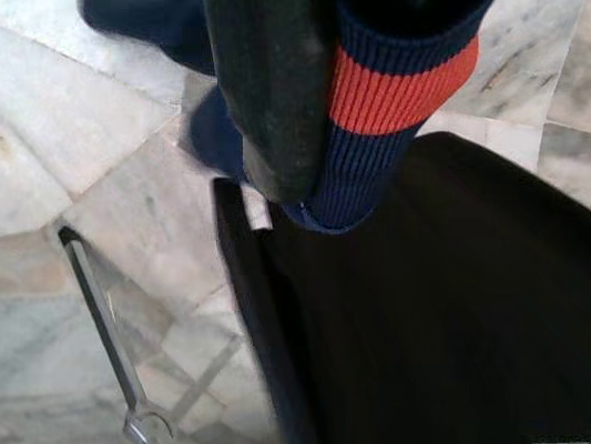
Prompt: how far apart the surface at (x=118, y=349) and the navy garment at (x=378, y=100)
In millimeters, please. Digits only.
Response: 727

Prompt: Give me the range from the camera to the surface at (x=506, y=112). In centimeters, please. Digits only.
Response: 83.5

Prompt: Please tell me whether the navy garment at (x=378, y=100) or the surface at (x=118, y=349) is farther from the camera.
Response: surface at (x=118, y=349)

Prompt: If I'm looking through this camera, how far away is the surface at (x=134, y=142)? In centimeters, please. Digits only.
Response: 74.2

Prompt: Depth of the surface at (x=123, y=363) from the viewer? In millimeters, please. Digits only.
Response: 679

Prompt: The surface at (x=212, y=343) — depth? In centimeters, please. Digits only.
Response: 100.3

